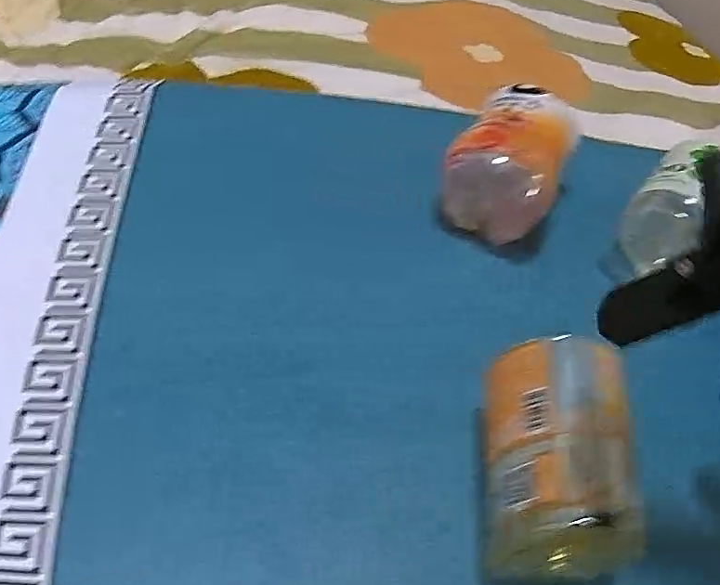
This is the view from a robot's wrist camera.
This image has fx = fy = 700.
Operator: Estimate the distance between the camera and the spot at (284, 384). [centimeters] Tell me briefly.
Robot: Depth: 29.1 cm.
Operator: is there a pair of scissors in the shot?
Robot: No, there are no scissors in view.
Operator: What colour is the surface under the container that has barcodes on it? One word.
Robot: Blue
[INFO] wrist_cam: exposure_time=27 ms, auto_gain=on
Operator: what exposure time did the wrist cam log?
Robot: 27 ms
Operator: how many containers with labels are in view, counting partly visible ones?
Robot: There are three.
